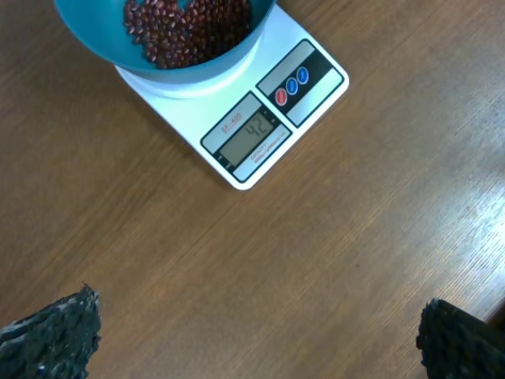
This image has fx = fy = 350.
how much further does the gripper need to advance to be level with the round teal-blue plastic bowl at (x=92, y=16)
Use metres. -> about 0.239 m
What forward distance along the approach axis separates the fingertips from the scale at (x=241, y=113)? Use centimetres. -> about 24.7 cm
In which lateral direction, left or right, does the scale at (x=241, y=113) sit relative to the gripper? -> left
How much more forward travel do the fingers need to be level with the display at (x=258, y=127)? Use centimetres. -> about 24.3 cm
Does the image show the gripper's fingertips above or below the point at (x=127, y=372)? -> above
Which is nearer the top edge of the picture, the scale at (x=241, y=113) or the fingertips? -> the scale at (x=241, y=113)
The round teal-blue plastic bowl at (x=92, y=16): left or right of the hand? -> left
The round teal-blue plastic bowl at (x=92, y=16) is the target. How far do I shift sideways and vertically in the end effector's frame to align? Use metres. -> 0.139 m left; 0.078 m up
